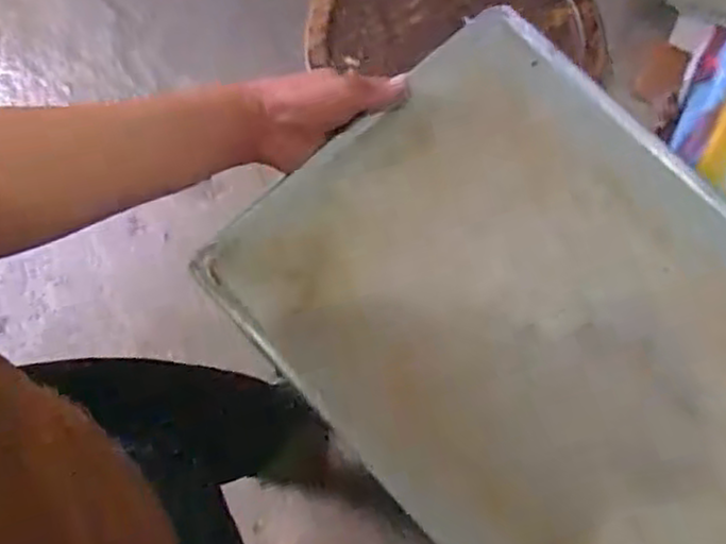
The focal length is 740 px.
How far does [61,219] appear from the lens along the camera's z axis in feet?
1.598

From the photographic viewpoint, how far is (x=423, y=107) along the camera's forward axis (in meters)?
0.569

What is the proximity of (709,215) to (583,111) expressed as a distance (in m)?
0.126

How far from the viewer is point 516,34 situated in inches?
22.72

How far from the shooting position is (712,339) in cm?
51.9

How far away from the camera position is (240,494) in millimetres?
1338

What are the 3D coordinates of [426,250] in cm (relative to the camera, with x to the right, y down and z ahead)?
(5.0, -1.7, 54.7)

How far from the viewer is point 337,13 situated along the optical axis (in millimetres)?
825

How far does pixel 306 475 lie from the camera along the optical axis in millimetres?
1215

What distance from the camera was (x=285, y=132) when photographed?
1.768ft

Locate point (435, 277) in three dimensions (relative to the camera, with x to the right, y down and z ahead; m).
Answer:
(0.056, 0.004, 0.545)

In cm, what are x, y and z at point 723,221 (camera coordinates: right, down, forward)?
(27.6, -3.9, 53.7)

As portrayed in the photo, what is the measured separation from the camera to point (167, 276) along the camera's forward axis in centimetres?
146.9
